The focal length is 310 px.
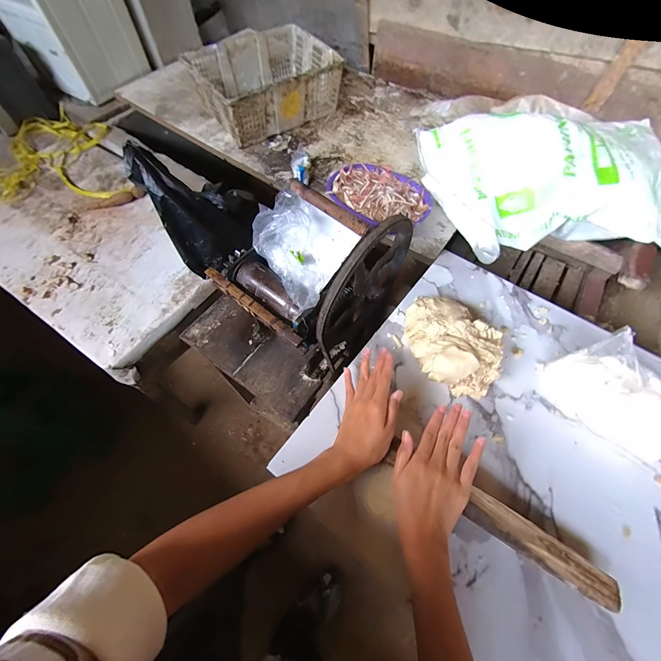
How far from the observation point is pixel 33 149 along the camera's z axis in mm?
1092

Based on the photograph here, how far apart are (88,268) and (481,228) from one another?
1.08m

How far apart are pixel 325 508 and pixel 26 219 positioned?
1.23 metres

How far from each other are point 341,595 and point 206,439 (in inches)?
27.76

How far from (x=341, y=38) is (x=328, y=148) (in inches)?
24.91

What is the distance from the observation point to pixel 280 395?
27.24 inches

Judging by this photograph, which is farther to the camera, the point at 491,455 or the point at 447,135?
the point at 447,135

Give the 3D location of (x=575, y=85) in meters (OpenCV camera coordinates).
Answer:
(0.836, -0.836, 1.050)

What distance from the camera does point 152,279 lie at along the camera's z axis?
84.8 centimetres

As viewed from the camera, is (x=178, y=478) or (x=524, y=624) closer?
(x=524, y=624)

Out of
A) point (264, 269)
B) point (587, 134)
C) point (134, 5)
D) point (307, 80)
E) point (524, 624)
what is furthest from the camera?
point (134, 5)

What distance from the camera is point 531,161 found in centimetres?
80.2

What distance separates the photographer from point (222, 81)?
1.13 meters

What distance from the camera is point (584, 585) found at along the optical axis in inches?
12.61

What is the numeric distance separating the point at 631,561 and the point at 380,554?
0.29 m

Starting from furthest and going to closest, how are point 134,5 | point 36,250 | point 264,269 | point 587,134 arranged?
point 134,5 → point 36,250 → point 587,134 → point 264,269

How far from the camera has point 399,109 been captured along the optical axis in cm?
119.0

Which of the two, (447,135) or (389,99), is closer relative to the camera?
(447,135)

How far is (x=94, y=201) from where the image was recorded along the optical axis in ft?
3.26

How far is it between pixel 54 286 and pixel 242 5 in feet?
5.11

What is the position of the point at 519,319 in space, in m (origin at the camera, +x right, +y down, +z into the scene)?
(0.319, -0.018, 0.519)

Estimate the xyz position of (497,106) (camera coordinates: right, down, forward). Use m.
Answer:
(0.624, -0.838, 1.153)

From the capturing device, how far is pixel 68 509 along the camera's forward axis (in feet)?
3.73
